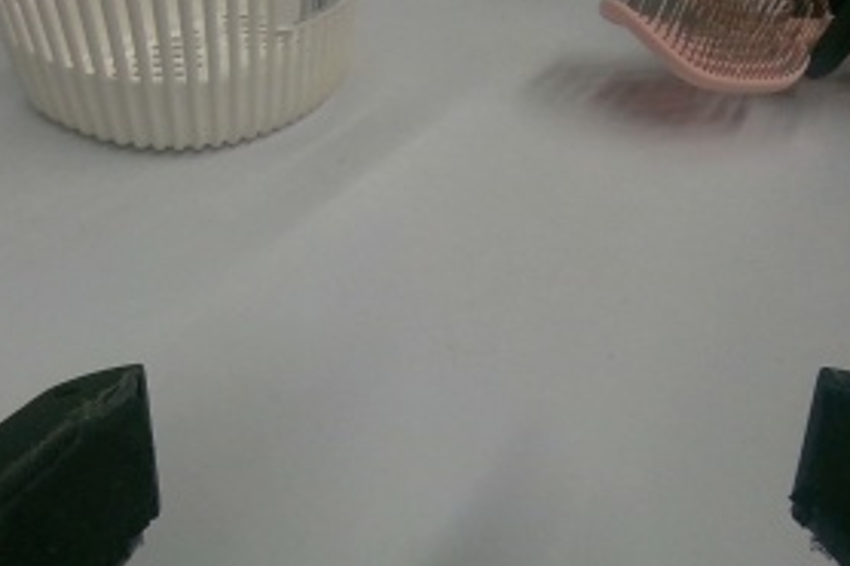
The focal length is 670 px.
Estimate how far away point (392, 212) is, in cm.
25.8
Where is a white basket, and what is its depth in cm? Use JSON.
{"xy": [169, 62], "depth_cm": 22.8}
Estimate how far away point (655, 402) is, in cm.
21.6
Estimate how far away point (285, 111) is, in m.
0.272
